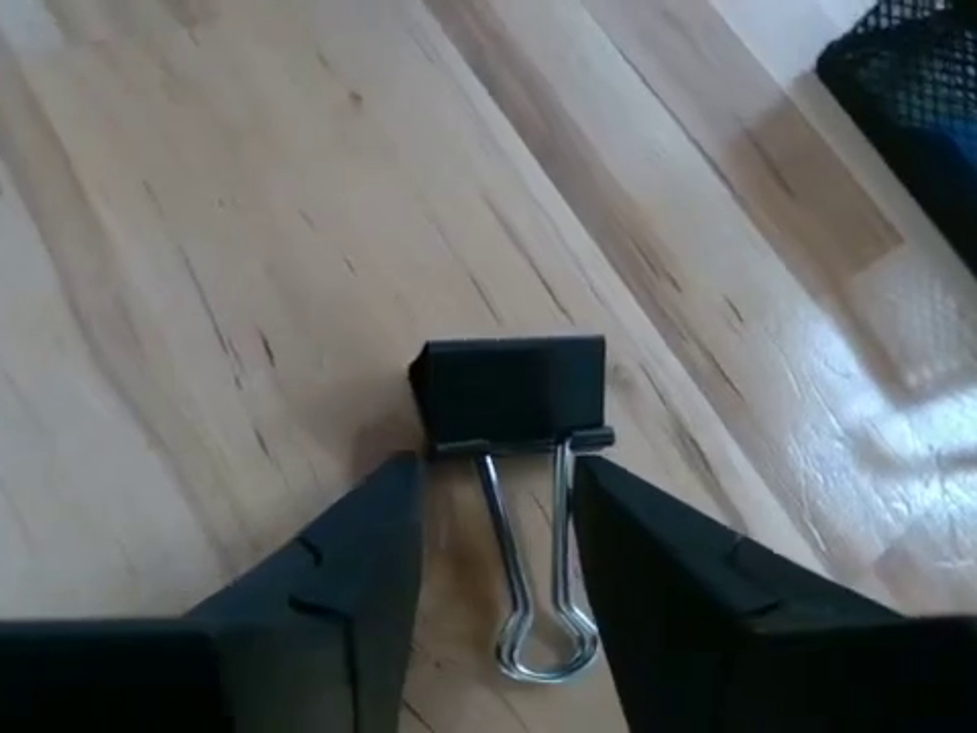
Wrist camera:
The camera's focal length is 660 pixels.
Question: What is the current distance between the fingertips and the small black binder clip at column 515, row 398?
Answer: 1.4 centimeters

